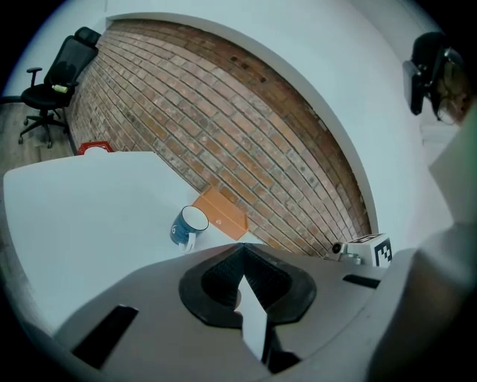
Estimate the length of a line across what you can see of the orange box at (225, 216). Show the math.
True span ≈ 22.8 cm
Edge pixels: (200, 195), (244, 232)
Span in the image = √((244 − 200)² + (232 − 195)²) = 57 px
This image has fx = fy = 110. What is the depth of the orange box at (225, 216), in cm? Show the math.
Distance = focal length × true span / span in the image = 110 × 22.8 / 57 = 44.0 cm
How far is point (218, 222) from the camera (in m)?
0.42
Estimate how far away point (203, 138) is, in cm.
47.3
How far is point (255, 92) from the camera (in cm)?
41.7
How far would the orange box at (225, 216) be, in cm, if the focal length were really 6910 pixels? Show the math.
Distance = focal length × true span / span in the image = 6910 × 22.8 / 57 = 2764.0 cm
